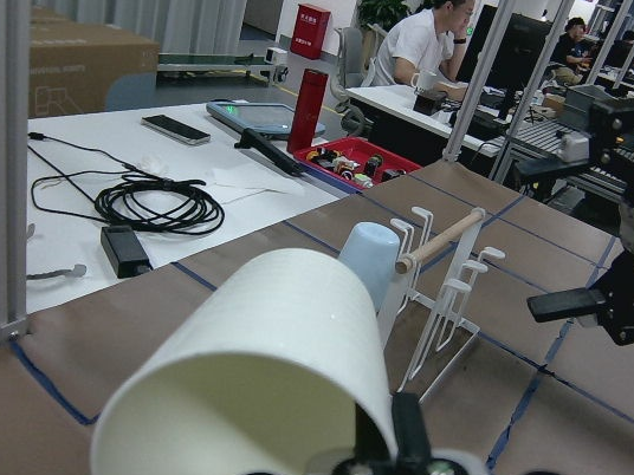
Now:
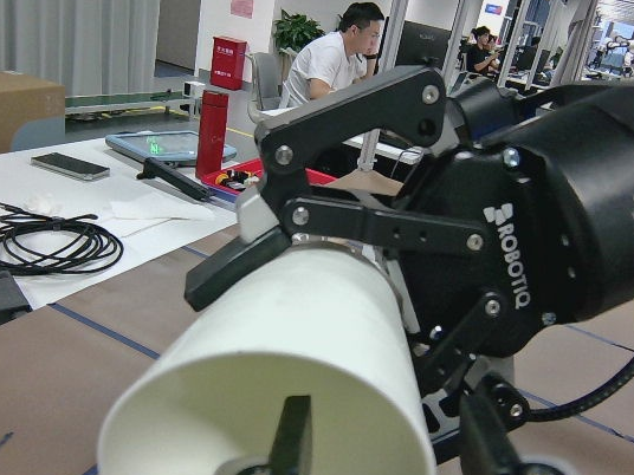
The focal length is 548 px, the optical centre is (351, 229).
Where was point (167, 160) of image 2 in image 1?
[262, 132]
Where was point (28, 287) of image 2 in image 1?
[145, 242]
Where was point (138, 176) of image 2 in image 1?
[236, 145]
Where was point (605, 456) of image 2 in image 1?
out of view
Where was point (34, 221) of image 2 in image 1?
[148, 180]
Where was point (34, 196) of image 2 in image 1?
[146, 156]
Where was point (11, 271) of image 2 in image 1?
[131, 225]
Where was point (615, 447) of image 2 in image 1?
out of view
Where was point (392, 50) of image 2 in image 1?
[493, 44]
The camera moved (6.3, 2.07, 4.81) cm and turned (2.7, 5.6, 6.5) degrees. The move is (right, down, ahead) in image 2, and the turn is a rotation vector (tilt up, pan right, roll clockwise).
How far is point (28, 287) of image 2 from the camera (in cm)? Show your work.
Same point in image 1: (145, 242)
Lens distortion: small
With the camera's turn undone = (145, 242) rotated by (-2.7, -5.6, -6.5) degrees = (85, 296)
Shift in x = 85 − 28 = 57 px
Pixels from centre = 85 − 351 = -266 px
Depth = (focal length × move right − pixels from centre × move ahead) / shift = (548 × 6.3 − (-266) × 4.81) / 57 = (3452.4 − (-1279.46)) / 57 = 4731.86 / 57 = 83.0 cm
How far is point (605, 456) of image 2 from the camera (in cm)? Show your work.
Same point in image 1: out of view, so can't triangulate
Estimated depth ≈ 63.0 cm
